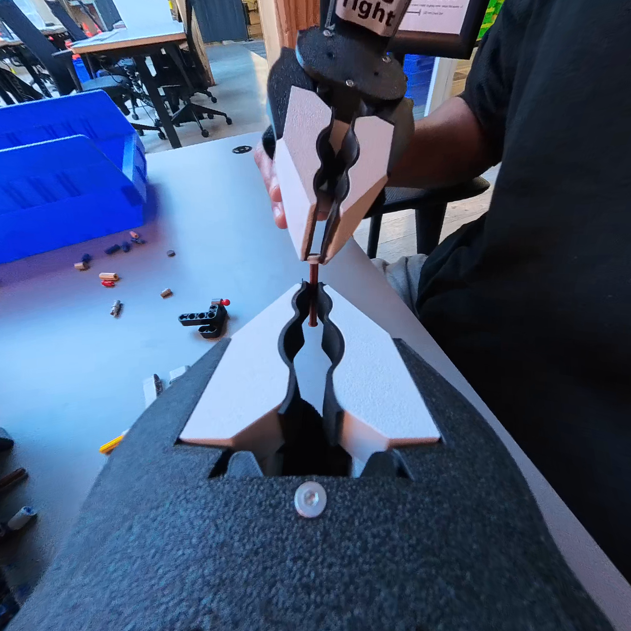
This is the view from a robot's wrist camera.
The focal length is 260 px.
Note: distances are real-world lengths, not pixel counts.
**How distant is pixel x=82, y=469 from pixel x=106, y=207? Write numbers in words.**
Twenty-eight centimetres

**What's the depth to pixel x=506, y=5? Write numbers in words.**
Twenty-five centimetres

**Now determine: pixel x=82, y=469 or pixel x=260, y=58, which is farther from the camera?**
Pixel x=260, y=58

